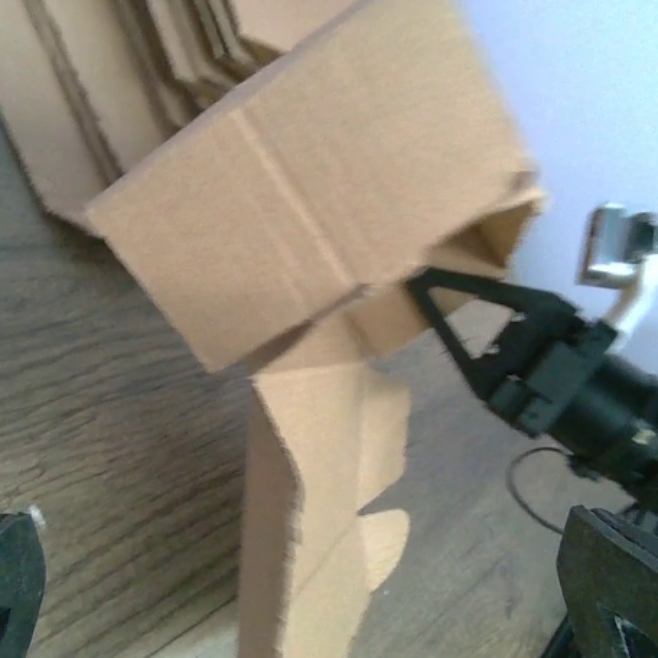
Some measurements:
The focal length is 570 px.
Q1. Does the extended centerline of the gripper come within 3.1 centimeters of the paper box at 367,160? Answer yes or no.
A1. No.

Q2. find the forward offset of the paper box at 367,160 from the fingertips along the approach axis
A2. 5.2 centimeters.

